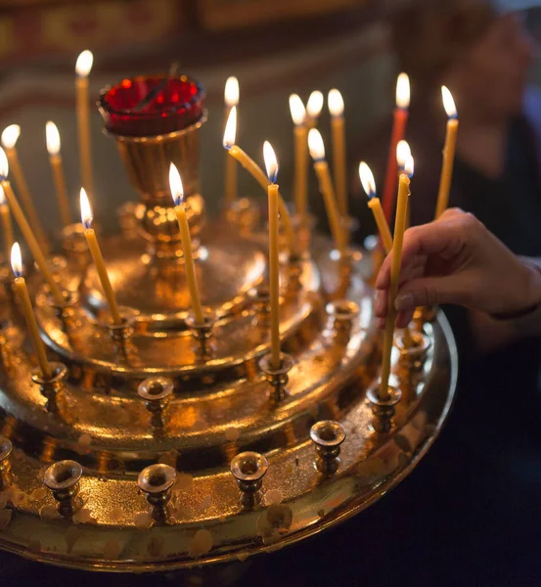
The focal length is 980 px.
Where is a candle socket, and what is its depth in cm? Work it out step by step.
Position in the image: (157, 488)
Edge pixels: (157, 464), (159, 522)
Apparent size = √((159 - 157)² + (522 - 464)²) = 58 px
Actual size ≈ 3.9 cm
Depth = focal length · actual size / apparent size = 980 · 3.9 / 58 = 65.9 cm
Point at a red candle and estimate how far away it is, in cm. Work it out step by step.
Position in the image: (396, 140)
Edge pixels: (386, 218), (404, 73)
Apparent size = √((404 - 386)² + (218 - 73)²) = 146 px
Actual size ≈ 12.6 cm
Depth = focal length · actual size / apparent size = 980 · 12.6 / 146 = 84.6 cm
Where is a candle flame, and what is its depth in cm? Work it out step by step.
Position in the image: (175, 185)
Edge pixels: (172, 163), (179, 204)
Apparent size = √((179 - 172)² + (204 - 163)²) = 42 px
Actual size ≈ 2.9 cm
Depth = focal length · actual size / apparent size = 980 · 2.9 / 42 = 67.7 cm
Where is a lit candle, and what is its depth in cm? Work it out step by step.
Position in the image: (395, 276)
Edge pixels: (382, 399), (411, 157)
Apparent size = √((411 - 382)² + (399 - 157)²) = 244 px
Actual size ≈ 16.6 cm
Depth = focal length · actual size / apparent size = 980 · 16.6 / 244 = 66.7 cm
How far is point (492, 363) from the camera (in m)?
0.98
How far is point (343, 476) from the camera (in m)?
0.68
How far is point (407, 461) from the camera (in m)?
0.70
